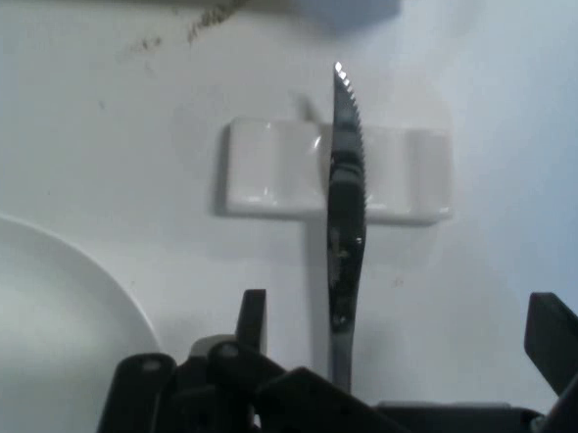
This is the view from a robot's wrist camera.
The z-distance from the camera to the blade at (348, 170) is 26 centimeters.
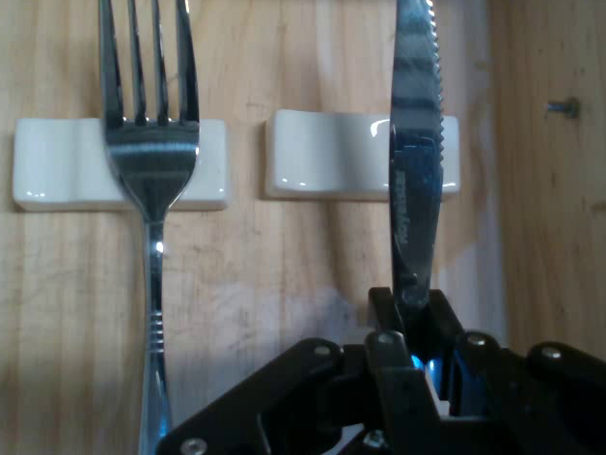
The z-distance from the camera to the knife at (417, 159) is 17 centimeters.
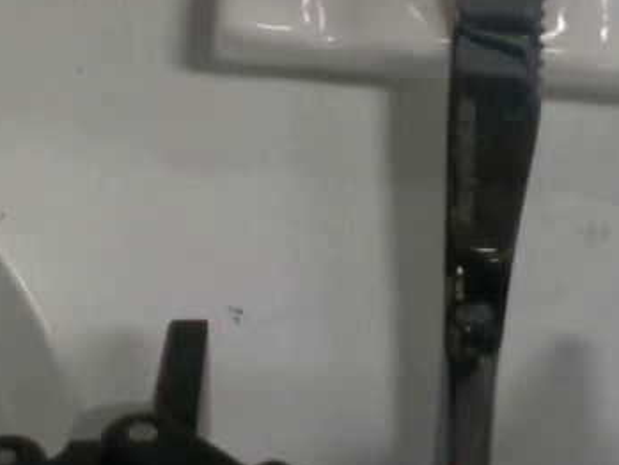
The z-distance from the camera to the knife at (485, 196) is 21 centimeters.
